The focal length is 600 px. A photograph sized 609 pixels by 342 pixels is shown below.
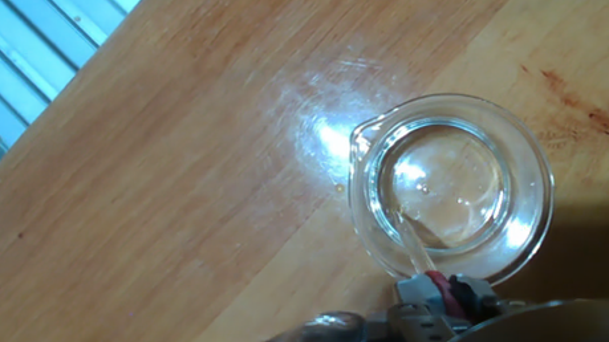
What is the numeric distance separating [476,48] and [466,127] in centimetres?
4.8

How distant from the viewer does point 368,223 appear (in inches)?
12.84

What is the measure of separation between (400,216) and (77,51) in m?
0.222

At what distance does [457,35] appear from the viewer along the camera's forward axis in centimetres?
33.6

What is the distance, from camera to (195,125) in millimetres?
362

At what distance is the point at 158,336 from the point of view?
1.188ft

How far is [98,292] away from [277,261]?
0.111m

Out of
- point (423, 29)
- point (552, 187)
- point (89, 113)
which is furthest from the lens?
point (89, 113)

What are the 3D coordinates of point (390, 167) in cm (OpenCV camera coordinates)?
(4.8, -0.2, 33.4)

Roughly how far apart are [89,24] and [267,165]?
143 mm

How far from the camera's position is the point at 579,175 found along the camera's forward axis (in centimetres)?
32.2

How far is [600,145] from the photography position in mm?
321

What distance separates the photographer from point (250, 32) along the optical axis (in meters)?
0.357

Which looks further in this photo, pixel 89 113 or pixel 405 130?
pixel 89 113

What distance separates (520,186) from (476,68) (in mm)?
71

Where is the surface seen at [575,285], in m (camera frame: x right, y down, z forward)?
(0.147, 0.062, 0.321)

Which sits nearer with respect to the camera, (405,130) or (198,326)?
(405,130)

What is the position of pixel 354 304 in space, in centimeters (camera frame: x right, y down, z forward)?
(2.9, 7.6, 34.2)

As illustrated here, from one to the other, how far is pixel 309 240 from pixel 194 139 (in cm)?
9.1

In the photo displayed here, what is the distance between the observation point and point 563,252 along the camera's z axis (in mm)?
323

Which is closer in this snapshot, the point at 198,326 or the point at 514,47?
the point at 514,47

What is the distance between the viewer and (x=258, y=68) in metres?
0.356

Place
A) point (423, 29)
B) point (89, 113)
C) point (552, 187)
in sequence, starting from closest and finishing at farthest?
point (552, 187), point (423, 29), point (89, 113)
